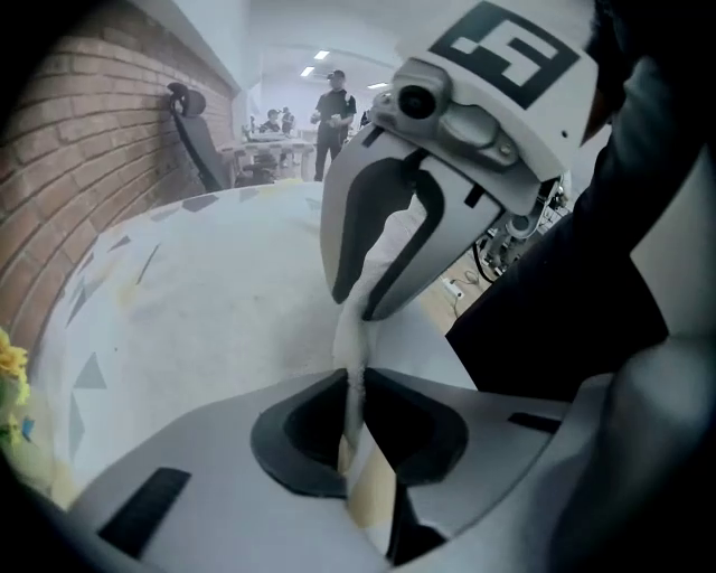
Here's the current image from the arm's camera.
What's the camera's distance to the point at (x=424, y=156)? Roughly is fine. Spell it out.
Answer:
ten centimetres
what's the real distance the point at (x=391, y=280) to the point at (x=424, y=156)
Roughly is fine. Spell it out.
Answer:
nine centimetres
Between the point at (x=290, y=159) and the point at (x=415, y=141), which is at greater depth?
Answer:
the point at (x=290, y=159)
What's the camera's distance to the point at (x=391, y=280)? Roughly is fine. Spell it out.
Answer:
eleven centimetres
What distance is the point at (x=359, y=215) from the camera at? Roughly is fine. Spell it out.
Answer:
twelve centimetres
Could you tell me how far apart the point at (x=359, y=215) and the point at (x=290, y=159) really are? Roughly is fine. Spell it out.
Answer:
one hundred forty-three centimetres
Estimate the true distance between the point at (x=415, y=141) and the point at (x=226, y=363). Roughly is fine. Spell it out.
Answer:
twenty-one centimetres
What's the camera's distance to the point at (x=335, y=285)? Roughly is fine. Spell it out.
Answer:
twelve centimetres
